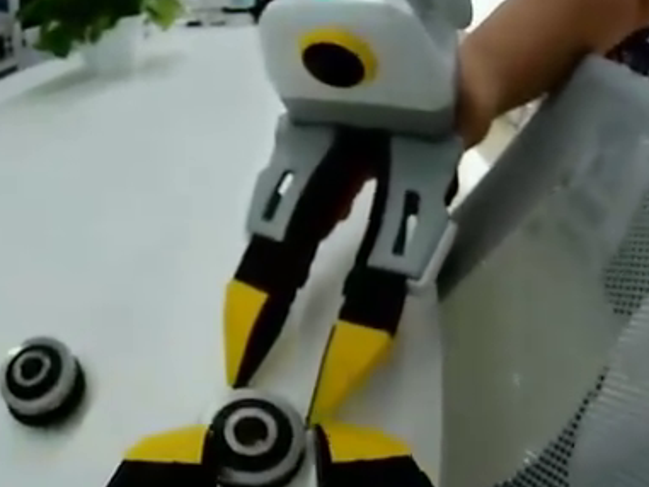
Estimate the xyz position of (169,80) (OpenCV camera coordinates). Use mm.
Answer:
(-265, -296, 558)

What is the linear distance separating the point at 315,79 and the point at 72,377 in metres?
0.16

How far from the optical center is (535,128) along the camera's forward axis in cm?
20.8

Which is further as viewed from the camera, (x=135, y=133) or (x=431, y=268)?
(x=135, y=133)

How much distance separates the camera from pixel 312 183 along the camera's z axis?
156mm

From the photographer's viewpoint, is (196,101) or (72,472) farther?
(196,101)

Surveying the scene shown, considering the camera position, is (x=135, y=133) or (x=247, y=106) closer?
(x=135, y=133)

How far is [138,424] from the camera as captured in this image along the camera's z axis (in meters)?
0.13

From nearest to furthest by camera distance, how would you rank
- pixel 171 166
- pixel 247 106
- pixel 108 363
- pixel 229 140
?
pixel 108 363 < pixel 171 166 < pixel 229 140 < pixel 247 106

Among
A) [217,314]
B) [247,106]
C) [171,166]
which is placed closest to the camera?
[217,314]

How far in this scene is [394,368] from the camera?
0.17 metres

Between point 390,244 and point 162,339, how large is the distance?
4.70 inches

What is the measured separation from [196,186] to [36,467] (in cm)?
23.5

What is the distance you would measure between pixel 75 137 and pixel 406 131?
1.296 ft

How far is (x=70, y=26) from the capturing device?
0.49 meters

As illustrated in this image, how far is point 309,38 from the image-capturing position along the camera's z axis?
0.351 ft

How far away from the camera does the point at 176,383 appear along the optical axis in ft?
0.48

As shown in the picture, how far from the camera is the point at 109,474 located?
0.345ft

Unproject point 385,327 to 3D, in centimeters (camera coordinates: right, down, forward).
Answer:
(2.3, 3.0, 12.9)

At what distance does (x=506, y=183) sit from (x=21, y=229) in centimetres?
36.1

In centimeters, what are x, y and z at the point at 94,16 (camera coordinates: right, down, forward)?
(-41.5, -45.2, 49.1)

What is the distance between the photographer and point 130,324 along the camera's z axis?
166 mm
